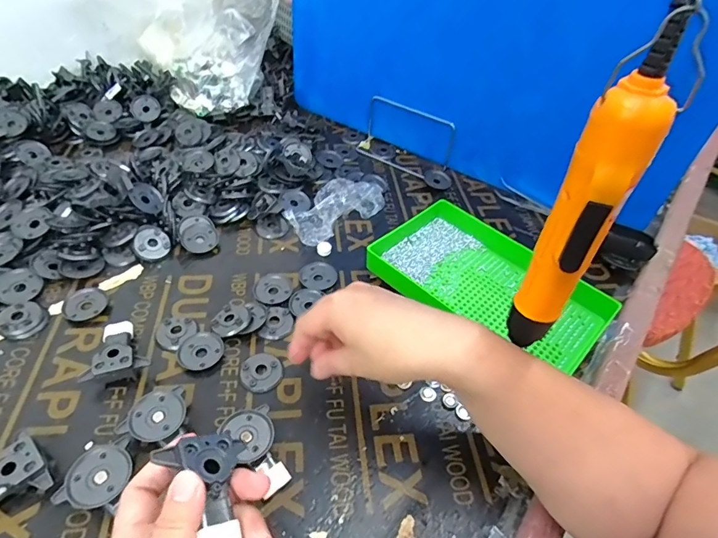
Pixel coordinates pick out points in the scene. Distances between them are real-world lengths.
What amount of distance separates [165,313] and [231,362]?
0.097m

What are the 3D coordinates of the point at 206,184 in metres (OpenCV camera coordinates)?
(-0.204, -0.113, 0.583)

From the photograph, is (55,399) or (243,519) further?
(55,399)

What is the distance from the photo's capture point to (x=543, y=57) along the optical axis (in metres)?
0.494

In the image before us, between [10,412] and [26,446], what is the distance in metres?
0.065

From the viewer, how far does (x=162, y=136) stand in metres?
0.685

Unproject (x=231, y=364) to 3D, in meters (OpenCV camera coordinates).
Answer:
(-0.124, 0.093, 0.423)

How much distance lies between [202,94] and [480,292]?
551 millimetres

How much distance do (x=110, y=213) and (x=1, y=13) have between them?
0.444 meters

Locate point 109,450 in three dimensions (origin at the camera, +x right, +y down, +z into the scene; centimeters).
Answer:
(-19.0, 13.8, 33.1)

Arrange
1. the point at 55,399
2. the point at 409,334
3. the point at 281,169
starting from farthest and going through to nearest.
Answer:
the point at 281,169 > the point at 55,399 > the point at 409,334

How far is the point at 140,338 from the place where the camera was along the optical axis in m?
0.438

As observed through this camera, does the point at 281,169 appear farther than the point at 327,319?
Yes

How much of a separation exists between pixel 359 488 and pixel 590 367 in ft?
0.876

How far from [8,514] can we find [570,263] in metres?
0.430

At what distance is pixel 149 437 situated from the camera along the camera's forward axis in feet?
1.124

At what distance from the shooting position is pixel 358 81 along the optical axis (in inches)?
27.86

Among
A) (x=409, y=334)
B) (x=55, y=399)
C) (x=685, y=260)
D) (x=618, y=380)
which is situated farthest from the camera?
(x=685, y=260)

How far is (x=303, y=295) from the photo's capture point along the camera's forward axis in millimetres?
481

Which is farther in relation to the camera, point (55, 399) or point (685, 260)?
point (685, 260)

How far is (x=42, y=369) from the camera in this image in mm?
404

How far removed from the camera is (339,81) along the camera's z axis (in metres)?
0.725

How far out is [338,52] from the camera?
0.699m
